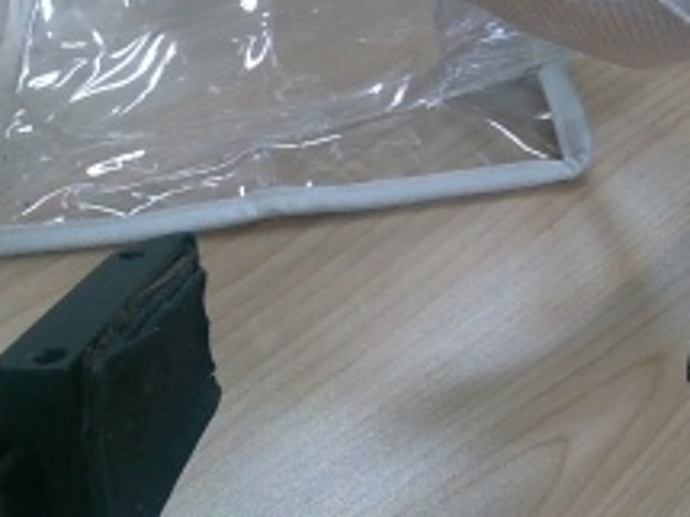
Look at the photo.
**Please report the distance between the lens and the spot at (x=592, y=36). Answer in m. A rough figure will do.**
I'd estimate 0.14m.

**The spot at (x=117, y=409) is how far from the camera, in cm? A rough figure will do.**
It's about 8cm away.

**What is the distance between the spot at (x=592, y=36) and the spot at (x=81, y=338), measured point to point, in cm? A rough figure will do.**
Roughly 12cm.

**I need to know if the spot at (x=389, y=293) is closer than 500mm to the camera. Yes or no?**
Yes.

